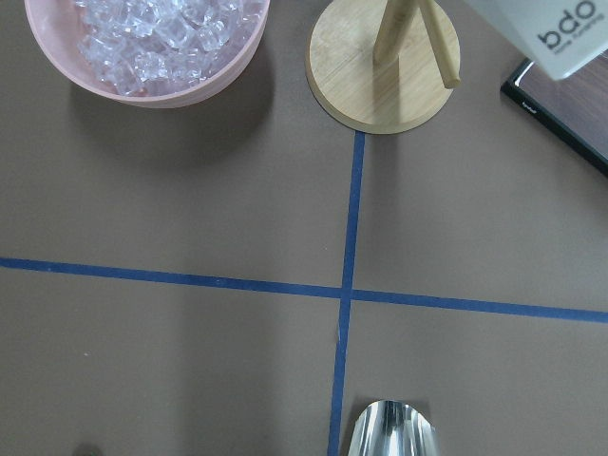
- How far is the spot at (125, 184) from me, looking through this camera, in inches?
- 17.0 in.
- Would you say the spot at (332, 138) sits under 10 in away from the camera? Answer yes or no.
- No.
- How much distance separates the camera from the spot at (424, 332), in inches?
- That's 16.3 in.
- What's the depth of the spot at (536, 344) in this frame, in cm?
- I'd estimate 41.1 cm.
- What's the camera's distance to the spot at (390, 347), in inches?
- Close to 16.3 in.
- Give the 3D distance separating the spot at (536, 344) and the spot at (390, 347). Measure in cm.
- approx 13.6 cm
